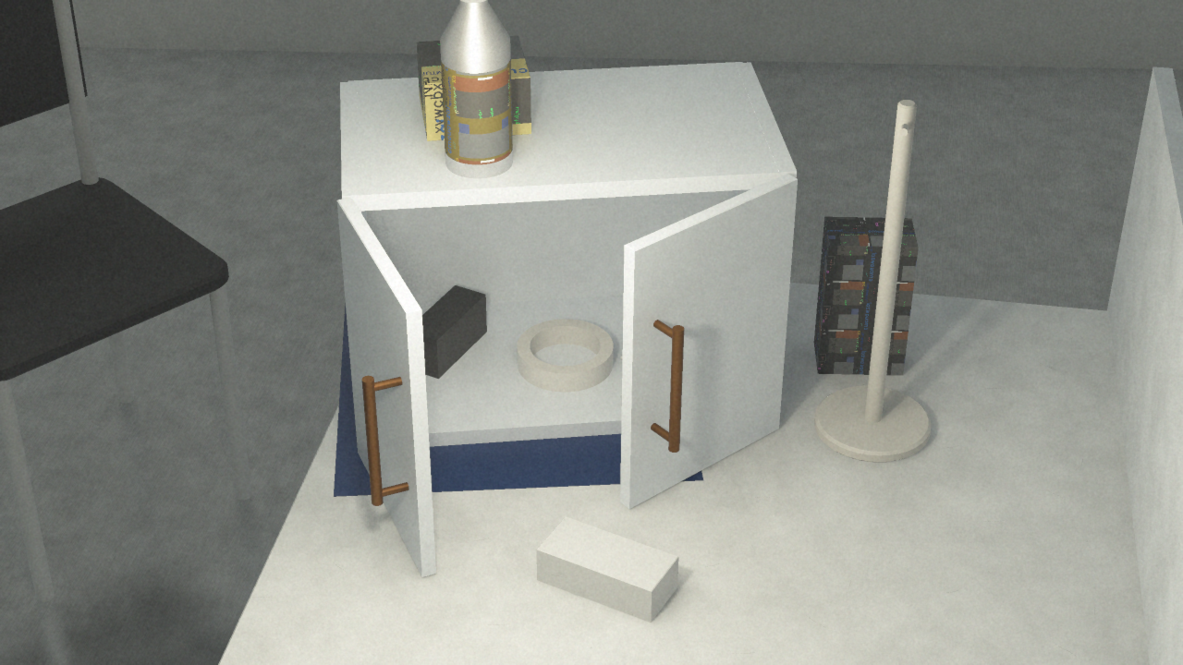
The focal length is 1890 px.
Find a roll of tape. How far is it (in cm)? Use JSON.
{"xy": [565, 373], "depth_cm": 198.2}
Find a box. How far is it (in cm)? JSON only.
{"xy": [858, 295], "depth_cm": 199.5}
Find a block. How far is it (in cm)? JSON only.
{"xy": [452, 328], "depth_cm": 201.1}
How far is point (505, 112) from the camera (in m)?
1.773
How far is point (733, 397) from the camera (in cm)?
188.9
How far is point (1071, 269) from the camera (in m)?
3.855
